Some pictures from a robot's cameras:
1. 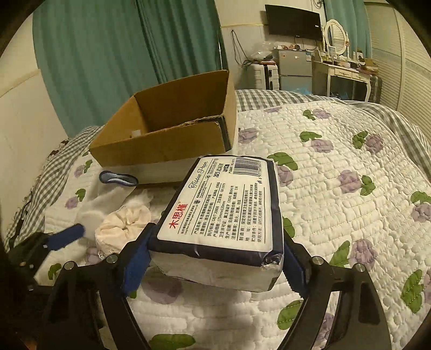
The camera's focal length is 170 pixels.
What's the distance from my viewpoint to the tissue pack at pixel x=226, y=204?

104 millimetres

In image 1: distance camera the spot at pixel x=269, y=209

100 millimetres

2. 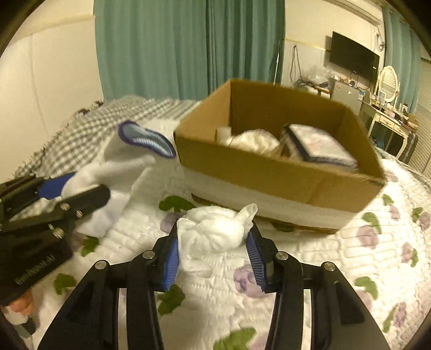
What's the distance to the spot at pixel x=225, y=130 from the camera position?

245 millimetres

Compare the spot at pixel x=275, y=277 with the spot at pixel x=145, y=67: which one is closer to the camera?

the spot at pixel x=275, y=277

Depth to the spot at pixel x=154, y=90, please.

1027 millimetres

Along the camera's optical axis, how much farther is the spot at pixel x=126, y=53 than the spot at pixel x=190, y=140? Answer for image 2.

509 millimetres

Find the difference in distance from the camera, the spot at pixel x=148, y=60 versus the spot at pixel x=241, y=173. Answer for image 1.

1388 millimetres

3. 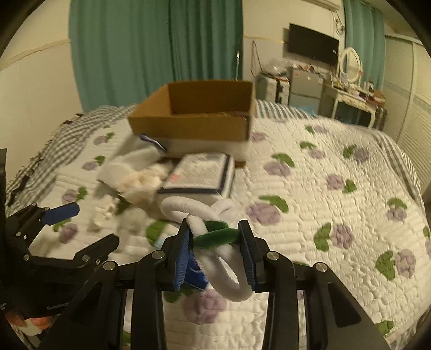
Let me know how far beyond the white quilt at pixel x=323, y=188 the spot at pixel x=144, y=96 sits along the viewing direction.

1106 millimetres

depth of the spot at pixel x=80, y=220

208 millimetres

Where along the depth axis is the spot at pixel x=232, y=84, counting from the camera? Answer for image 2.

254 millimetres

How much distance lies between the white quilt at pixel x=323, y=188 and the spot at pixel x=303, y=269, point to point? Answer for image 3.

235 millimetres

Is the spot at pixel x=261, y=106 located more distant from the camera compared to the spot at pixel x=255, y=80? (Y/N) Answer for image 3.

N

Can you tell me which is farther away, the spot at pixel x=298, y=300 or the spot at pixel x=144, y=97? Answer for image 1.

the spot at pixel x=144, y=97

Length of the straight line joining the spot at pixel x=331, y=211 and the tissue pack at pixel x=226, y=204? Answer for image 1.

154 millimetres

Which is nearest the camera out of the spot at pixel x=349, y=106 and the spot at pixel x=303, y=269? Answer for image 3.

the spot at pixel x=303, y=269

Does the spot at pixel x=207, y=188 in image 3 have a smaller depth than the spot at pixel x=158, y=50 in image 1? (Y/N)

Y

